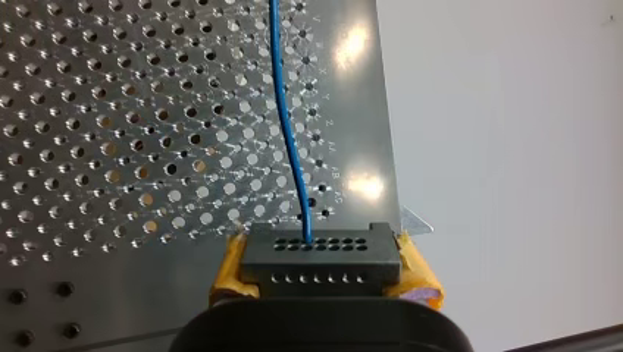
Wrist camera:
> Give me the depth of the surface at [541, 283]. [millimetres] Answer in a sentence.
Looking through the camera, the surface at [541, 283] is about 420 mm away.
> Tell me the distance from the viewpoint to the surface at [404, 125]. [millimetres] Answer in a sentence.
The camera's distance to the surface at [404, 125] comes out to 372 mm.
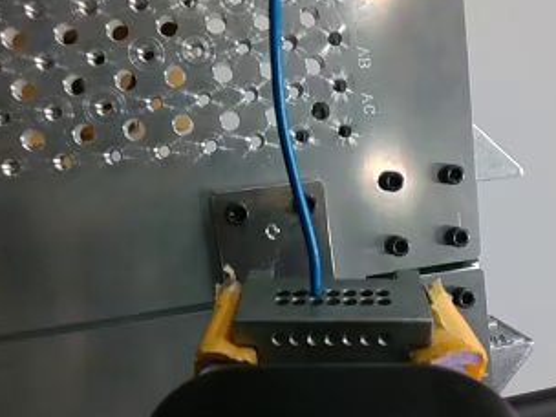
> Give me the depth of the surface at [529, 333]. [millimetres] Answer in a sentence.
Looking through the camera, the surface at [529, 333] is about 308 mm away.
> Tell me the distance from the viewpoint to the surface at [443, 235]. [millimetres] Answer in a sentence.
The camera's distance to the surface at [443, 235] comes out to 258 mm.
